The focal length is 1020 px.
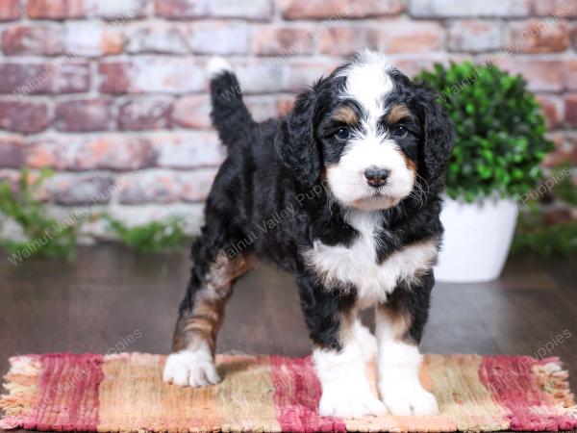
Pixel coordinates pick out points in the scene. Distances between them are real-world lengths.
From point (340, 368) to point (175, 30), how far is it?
273 cm

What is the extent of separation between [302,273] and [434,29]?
8.56ft

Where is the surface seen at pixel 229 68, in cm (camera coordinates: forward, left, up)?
(359, 21, 52)

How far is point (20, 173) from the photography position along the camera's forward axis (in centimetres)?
530

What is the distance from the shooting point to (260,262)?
3.39m

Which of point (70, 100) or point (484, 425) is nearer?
point (484, 425)

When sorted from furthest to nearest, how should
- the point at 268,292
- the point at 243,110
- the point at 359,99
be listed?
the point at 268,292 > the point at 243,110 > the point at 359,99

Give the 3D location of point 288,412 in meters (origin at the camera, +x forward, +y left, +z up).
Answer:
(3.04, 0.00, -0.59)

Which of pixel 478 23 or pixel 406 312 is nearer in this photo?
pixel 406 312

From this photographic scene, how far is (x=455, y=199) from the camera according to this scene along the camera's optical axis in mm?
4621

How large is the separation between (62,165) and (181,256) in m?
0.80

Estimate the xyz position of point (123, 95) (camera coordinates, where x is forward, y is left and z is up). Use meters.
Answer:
(5.25, 0.85, 0.62)

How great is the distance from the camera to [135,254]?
5.21 metres

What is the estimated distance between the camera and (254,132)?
11.0ft

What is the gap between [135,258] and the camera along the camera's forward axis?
5.14 meters

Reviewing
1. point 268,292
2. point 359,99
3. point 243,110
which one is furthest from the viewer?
point 268,292

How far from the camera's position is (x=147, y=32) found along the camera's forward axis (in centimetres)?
517

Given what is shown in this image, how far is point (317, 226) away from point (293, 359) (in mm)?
793

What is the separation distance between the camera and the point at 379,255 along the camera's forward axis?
2.94 metres

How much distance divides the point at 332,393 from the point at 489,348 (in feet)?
3.45

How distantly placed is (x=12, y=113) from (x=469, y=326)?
2.62m

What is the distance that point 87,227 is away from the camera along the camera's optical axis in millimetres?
5387

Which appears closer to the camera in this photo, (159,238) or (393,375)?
(393,375)
